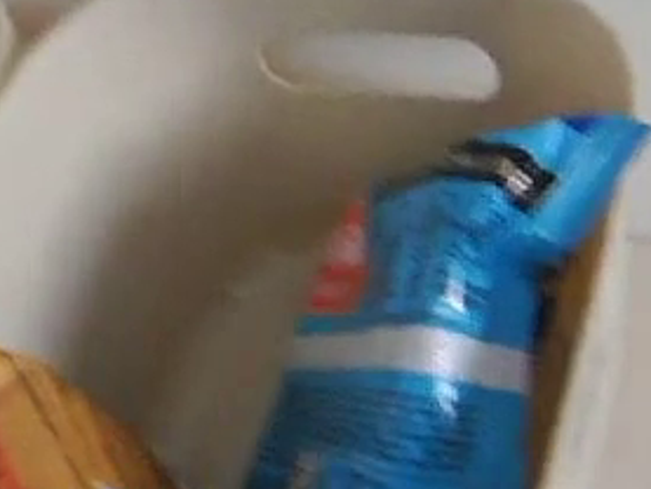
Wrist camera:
* **straight-line distance the blue packet located at (417, 377) to the spot at (551, 78):** 10.2 centimetres.
* **the spot at (370, 130) / the spot at (586, 297) distance:** 13.4 centimetres.
* **the spot at (10, 104) minus the blue packet located at (417, 377) depth:** 7.3 centimetres.
* **distance camera to the spot at (398, 1):** 32.8 centimetres.
